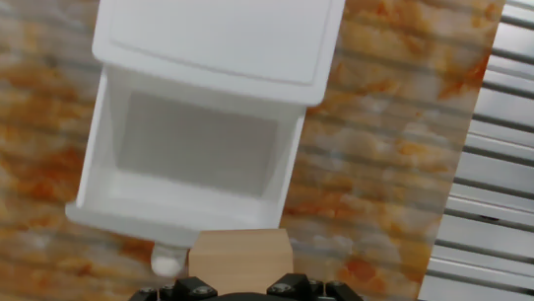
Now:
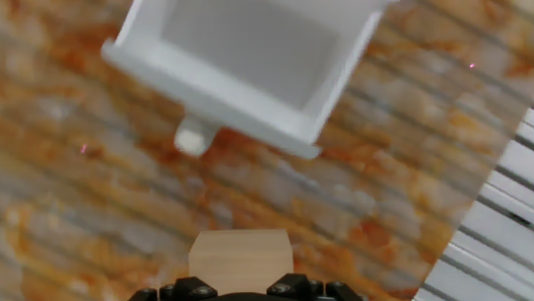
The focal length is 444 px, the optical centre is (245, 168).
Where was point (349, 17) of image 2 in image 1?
[280, 108]
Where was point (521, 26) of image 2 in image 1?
[442, 49]
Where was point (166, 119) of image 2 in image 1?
hidden
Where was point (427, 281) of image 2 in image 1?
[420, 298]
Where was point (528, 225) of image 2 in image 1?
[498, 222]
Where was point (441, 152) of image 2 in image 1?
[401, 181]
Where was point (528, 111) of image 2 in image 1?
[471, 123]
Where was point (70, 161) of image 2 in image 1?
[63, 283]
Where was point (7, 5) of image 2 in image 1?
out of view
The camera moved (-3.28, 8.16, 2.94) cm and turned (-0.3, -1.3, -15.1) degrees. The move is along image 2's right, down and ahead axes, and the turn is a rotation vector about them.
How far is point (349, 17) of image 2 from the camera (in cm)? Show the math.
In image 1: (280, 108)
Lens distortion: small
Without the rotation = (280, 108) rotated by (0.3, 1.3, 15.1) degrees = (305, 118)
Disparity in y = 118 − 17 = 101 px
Pixels from centre = 118 − 168 = -50 px
Depth = (focal length × move down − pixels from centre × move ahead) ÷ disparity = (444 × 8.16 − (-50) × 2.94) ÷ 101 = (3623.04 − (-147)) ÷ 101 = 3770.04 ÷ 101 = 37.3 cm
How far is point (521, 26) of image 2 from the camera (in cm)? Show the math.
In image 1: (442, 49)
Lens distortion: small
Without the rotation = (442, 49) rotated by (0.3, 1.3, 15.1) degrees = (479, 103)
Disparity in y = 103 − 26 = 77 px
Pixels from centre = 103 − 168 = -65 px
Depth = (focal length × move down − pixels from centre × move ahead) ÷ disparity = (444 × 8.16 − (-65) × 2.94) ÷ 77 = (3623.04 − (-191.1)) ÷ 77 = 3814.14 ÷ 77 = 49.5 cm
